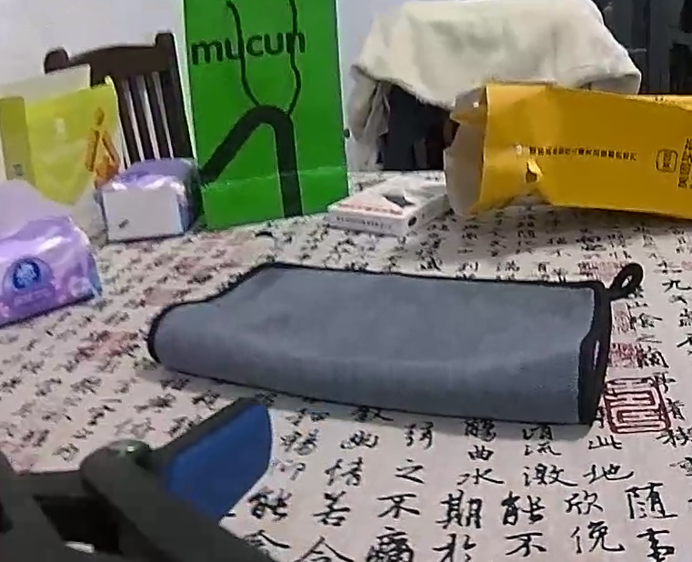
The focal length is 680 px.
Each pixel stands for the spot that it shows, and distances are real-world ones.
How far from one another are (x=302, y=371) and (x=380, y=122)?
1257 mm

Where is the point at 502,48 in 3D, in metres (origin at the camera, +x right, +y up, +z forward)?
(0.347, 0.535, 1.460)

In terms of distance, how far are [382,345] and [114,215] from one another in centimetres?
43.4

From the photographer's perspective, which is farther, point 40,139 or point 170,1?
point 170,1

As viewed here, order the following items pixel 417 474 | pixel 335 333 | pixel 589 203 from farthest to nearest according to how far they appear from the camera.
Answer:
pixel 589 203 → pixel 335 333 → pixel 417 474

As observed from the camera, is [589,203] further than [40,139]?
No

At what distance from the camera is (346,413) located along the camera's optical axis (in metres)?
0.391

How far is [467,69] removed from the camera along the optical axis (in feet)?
4.815

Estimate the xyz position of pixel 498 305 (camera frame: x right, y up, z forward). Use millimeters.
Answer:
(109, -18, 475)

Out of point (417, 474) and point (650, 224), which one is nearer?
point (417, 474)

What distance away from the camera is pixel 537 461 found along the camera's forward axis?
32.3cm

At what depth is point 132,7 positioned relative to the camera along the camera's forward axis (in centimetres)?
133.7

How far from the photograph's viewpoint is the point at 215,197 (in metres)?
0.746

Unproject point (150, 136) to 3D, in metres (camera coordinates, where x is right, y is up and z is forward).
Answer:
(-0.436, 0.303, 1.416)

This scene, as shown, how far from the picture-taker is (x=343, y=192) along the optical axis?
0.770 metres

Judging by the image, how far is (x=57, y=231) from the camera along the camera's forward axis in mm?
573

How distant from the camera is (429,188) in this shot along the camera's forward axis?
73.7 cm

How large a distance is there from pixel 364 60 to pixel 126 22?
55.1 cm

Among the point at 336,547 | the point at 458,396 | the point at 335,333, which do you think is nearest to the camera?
the point at 336,547

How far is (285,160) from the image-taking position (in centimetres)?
74.5

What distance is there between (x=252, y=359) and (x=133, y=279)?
0.267m

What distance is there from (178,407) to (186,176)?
40.7cm

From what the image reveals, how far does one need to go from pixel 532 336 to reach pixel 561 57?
1.204 metres
